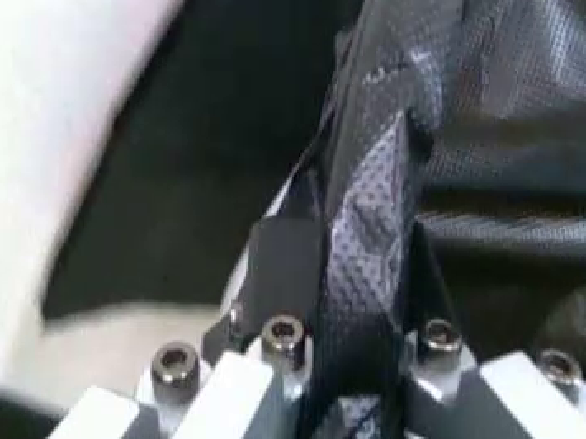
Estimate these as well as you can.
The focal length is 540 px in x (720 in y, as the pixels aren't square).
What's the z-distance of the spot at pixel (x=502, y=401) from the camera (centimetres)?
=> 7.6
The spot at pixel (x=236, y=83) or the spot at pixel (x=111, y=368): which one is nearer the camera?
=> spot at pixel (x=236, y=83)
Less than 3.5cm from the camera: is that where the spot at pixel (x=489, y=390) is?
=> No.
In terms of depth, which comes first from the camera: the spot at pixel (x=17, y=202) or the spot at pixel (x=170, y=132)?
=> spot at pixel (x=170, y=132)
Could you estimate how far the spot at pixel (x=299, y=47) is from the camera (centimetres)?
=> 25.6
